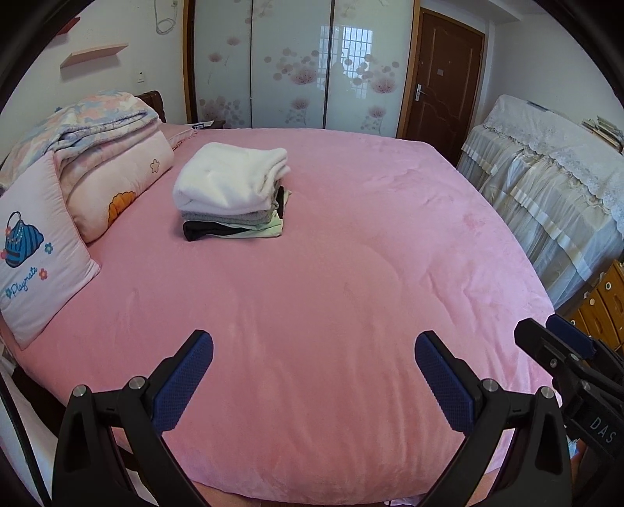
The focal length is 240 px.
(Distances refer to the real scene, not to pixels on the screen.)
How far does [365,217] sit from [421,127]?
2.512 metres

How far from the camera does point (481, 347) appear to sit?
0.369 m

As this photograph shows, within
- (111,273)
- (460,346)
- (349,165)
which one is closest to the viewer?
(460,346)

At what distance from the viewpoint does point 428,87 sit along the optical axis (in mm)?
1935

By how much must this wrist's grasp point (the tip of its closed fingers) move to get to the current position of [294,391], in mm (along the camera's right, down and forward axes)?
(-23, 153, 191)

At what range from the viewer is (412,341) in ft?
1.263

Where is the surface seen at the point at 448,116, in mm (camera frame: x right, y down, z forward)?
(1659, -1790, 2127)

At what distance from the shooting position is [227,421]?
0.917ft

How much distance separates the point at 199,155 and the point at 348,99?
69.31 inches

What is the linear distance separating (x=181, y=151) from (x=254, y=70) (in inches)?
47.31

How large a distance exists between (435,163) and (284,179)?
861 mm

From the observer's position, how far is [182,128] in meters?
1.266

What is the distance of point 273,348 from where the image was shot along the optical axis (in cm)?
37.0

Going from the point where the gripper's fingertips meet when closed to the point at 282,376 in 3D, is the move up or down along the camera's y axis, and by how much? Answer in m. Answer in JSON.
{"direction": "down", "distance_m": 0.135}

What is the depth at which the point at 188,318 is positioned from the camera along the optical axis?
1.328 ft

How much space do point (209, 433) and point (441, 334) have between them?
431mm

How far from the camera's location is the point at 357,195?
0.760 metres

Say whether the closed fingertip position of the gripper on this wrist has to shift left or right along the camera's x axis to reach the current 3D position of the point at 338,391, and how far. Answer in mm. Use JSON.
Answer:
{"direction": "right", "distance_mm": 42}

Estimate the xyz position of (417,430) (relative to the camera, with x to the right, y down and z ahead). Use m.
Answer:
(0.162, 0.249, 0.272)

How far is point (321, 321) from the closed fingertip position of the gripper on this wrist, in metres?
0.290

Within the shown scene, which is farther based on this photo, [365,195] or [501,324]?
[365,195]

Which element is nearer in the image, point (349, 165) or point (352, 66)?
point (349, 165)

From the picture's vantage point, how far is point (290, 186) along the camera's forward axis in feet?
2.584

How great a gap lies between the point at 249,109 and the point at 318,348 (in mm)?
2265

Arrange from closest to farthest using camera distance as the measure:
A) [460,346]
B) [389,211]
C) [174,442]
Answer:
1. [174,442]
2. [460,346]
3. [389,211]

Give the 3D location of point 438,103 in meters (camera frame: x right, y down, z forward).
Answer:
(1.501, -1.884, 2.048)

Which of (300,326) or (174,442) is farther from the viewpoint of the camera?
(300,326)
